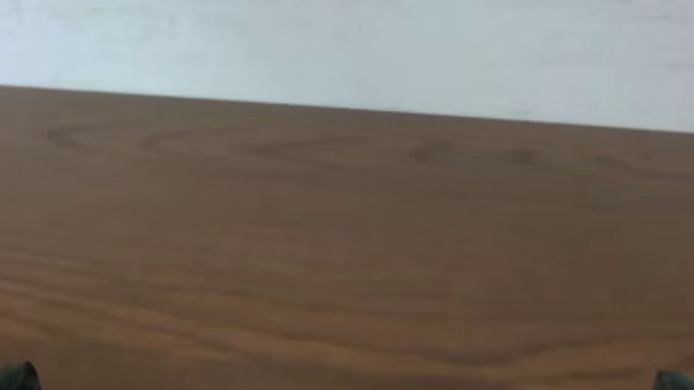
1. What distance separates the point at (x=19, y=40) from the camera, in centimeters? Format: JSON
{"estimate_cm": 62.2}
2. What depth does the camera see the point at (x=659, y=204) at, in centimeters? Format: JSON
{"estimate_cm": 47.0}
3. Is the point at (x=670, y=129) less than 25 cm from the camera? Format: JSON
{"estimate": false}
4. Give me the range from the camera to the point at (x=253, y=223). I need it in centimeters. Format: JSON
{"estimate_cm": 43.6}
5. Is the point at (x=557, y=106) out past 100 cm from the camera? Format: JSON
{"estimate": false}
